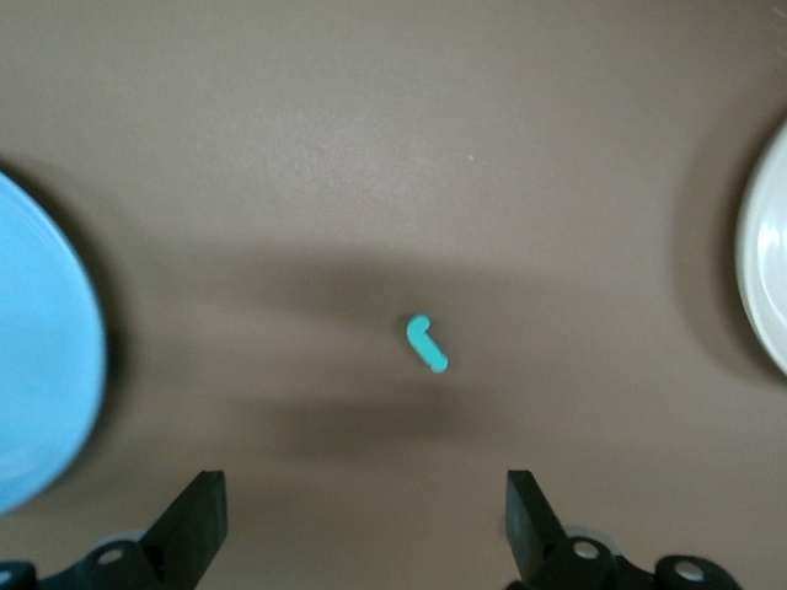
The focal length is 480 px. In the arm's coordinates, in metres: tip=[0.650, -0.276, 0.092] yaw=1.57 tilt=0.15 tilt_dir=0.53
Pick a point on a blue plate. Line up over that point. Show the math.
Blue plate: at (53, 343)
Spot straight below the gripper: (364, 370)
Offset right in the picture ≈ -0.158 m
Offset up in the picture ≈ 0.026 m
Picture right, in the arm's axes = (cos(yaw), sin(yaw)) = (cos(1.57), sin(1.57)) = (0.001, 1.000)
Picture up, in the arm's axes = (-sin(yaw), cos(yaw)) = (-1.000, 0.001)
Move = offset right · picture right + offset up · picture up = -0.158 · (0.001, 1.000) + 0.026 · (-1.000, 0.001) = (-0.026, -0.158) m
New position = tip + move = (0.650, -0.276) + (-0.026, -0.158) = (0.624, -0.434) m
Distance to move = √((-0.026)² + (-0.158)²) = 0.160 m
Already lined up (within 0.02 m)? 0.160 ≥ 0.02, so no
